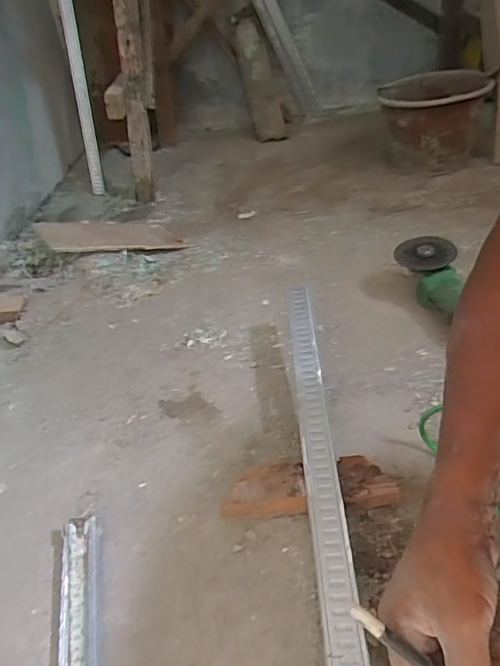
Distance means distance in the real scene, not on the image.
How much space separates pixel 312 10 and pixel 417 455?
4.584 feet

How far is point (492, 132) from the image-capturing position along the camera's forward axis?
120.5 cm

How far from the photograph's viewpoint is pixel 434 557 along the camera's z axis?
316 millimetres

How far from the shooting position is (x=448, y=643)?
293 millimetres

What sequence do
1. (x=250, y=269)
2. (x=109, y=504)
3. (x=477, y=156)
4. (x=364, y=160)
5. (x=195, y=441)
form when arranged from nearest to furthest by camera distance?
1. (x=109, y=504)
2. (x=195, y=441)
3. (x=250, y=269)
4. (x=477, y=156)
5. (x=364, y=160)

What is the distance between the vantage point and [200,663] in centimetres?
44.2

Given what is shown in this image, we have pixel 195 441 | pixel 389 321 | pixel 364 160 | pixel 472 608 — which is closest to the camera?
pixel 472 608

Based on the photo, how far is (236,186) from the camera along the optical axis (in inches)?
53.70

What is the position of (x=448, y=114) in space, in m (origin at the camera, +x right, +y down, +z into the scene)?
(0.481, -0.528, 1.159)

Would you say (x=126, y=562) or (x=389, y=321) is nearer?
(x=126, y=562)

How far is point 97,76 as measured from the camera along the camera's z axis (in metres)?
1.476

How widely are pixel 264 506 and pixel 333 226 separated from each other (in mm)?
754

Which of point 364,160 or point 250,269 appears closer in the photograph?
point 250,269

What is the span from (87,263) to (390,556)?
748 millimetres

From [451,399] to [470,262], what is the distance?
0.670 meters

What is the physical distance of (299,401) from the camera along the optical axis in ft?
1.939

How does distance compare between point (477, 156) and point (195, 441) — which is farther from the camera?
point (477, 156)

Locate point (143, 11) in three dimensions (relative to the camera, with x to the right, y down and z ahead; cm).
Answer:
(-28.2, -85.0, 126.7)

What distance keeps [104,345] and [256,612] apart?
20.49 inches

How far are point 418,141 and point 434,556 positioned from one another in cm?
111.8

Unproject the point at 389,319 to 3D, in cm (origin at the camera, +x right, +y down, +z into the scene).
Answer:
(23.6, -2.2, 80.9)

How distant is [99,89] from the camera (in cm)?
151.0

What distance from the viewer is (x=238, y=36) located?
5.403 feet
